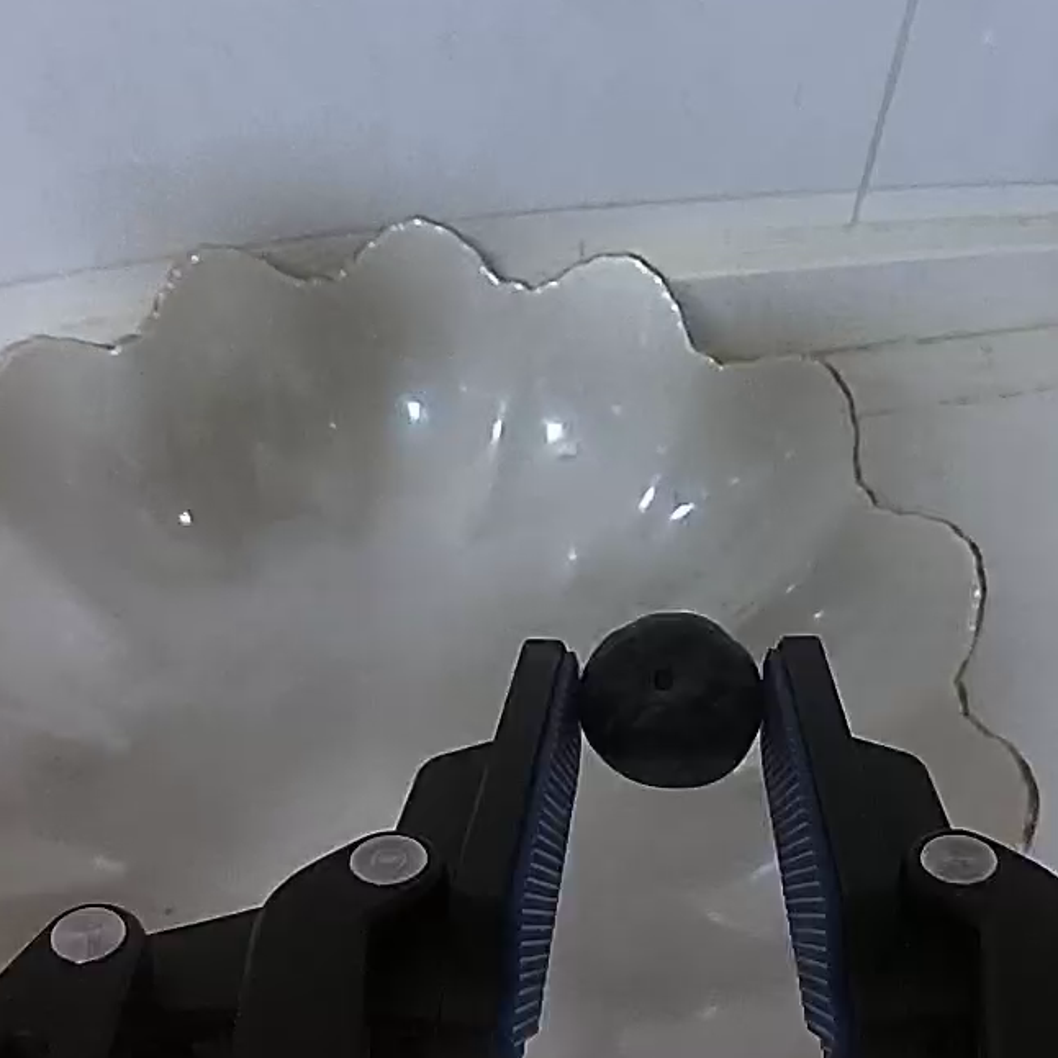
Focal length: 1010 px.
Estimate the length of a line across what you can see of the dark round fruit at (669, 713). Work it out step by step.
True size ≈ 2.2 cm
Endpoints: (669, 613), (669, 790)
Size in pixels = 790 - 613 = 177 px
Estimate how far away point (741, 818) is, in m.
0.237
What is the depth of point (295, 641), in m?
0.266
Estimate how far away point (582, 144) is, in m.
0.295
